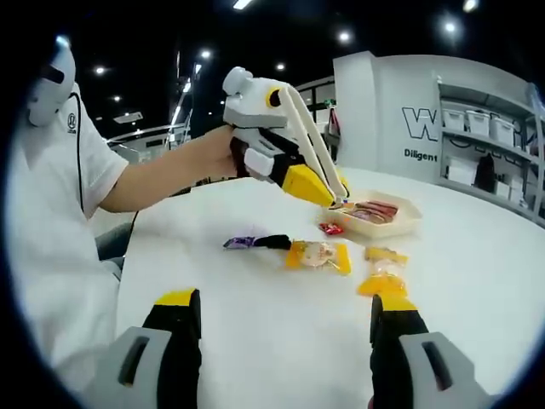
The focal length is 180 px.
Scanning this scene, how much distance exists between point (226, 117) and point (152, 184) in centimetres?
17.0

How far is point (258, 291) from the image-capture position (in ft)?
0.526

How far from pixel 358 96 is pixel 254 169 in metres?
2.834

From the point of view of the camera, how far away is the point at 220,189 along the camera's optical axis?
0.594m

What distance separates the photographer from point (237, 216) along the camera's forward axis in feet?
1.156

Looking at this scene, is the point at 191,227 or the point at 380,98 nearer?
the point at 191,227

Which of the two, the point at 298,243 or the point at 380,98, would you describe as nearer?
the point at 298,243

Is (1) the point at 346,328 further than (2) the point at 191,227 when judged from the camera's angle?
No

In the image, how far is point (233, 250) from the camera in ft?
0.762

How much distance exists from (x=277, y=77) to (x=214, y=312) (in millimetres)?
4248

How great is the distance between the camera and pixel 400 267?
15.8cm

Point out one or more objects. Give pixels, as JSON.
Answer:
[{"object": "container stand shelves", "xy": [490, 148]}]

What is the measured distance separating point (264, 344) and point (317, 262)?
11.1 centimetres

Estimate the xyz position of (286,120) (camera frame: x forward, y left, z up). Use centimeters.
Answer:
(20.8, -0.7, 11.5)

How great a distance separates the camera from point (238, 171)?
23.7cm

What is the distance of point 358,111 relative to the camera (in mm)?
2218

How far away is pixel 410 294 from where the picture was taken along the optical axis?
132mm

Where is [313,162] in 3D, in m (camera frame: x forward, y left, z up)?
(0.154, -0.029, 0.043)
